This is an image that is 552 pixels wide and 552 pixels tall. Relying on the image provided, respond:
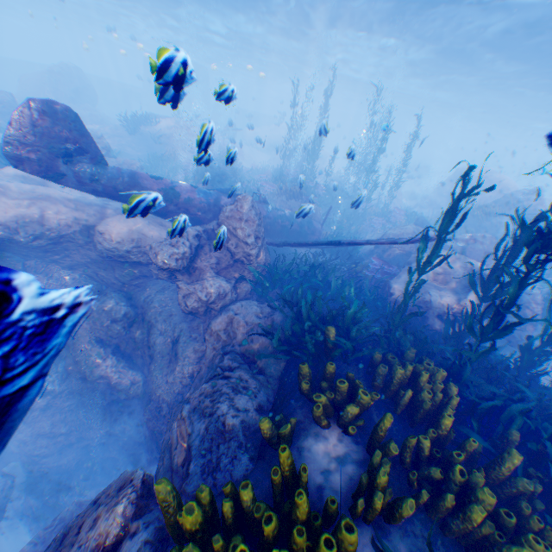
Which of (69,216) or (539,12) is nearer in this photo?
(69,216)

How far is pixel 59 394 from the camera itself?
942cm

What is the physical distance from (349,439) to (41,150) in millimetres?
9041

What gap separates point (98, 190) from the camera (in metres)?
7.72

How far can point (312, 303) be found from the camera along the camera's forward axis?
23.7ft

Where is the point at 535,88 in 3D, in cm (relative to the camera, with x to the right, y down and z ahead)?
(2332, -1688, 2483)

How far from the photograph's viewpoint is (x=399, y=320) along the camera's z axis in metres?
6.11

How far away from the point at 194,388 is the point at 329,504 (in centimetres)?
391

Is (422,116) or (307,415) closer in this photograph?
(307,415)

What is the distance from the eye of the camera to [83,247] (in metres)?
8.95

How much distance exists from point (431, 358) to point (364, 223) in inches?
542

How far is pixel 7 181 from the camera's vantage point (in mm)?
8945

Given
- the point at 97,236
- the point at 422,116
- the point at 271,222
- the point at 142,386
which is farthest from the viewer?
the point at 422,116

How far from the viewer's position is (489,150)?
73.4m

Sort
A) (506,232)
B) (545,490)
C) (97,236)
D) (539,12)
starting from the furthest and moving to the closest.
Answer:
(539,12) > (97,236) > (506,232) > (545,490)

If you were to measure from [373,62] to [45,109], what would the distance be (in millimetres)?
32270

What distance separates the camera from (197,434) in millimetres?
3984

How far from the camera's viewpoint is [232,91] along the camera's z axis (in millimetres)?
4820

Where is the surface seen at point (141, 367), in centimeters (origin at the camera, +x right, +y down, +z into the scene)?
(-476, 324, 973)

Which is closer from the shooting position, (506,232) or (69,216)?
(506,232)

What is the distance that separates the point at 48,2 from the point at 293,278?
53.3 meters

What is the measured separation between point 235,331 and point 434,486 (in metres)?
4.41

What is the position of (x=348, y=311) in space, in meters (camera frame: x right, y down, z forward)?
(1.58, 0.77, 5.96)
